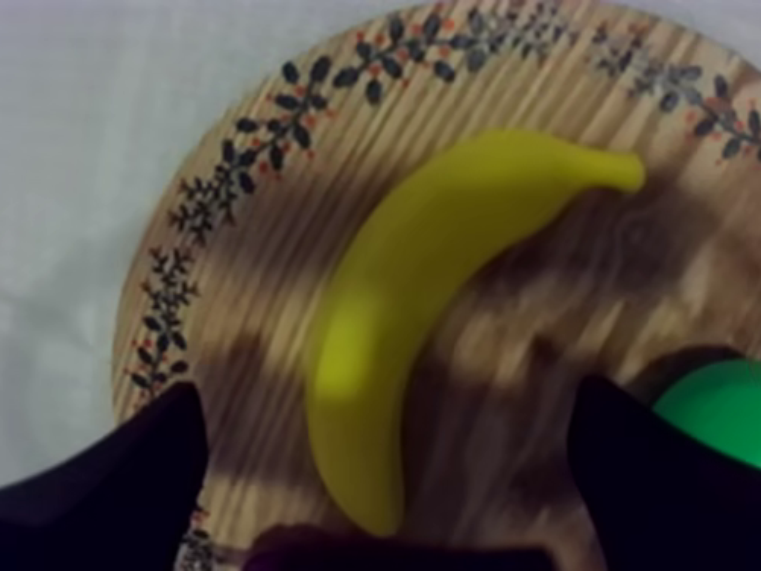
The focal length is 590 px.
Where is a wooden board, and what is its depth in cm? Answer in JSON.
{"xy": [251, 135], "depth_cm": 19.5}
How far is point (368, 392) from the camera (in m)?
0.178
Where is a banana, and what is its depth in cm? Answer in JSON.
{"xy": [435, 289], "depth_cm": 17.6}
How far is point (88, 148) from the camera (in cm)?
21.8
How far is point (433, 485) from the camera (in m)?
0.215
